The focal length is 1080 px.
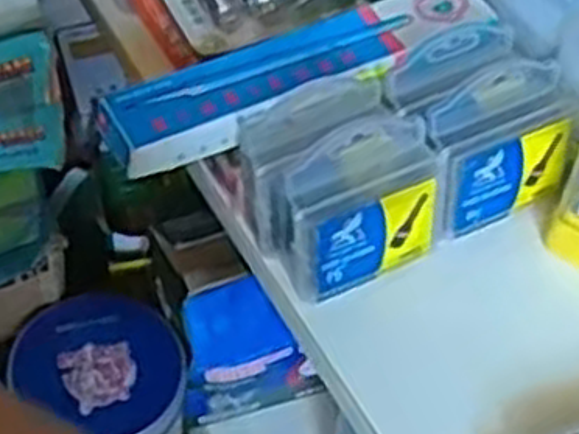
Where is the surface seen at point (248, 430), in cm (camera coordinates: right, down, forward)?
(-3.2, 15.1, 79.4)

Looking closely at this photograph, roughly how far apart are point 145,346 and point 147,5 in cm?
24.4

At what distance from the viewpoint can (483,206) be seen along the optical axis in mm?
521

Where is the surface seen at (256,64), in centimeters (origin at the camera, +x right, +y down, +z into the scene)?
(-1.7, -7.4, 51.7)

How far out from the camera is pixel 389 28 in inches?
21.20

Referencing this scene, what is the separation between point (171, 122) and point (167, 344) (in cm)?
27.5

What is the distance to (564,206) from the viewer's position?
51.2cm

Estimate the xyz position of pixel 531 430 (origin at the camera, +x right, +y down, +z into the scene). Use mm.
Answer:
(97, 86, 466)

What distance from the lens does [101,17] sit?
25.41 inches

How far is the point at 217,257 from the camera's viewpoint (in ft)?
2.394

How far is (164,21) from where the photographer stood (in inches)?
23.07

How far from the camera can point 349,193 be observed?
47.2 centimetres

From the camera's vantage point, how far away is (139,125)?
485 mm

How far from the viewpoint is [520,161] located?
51.1cm
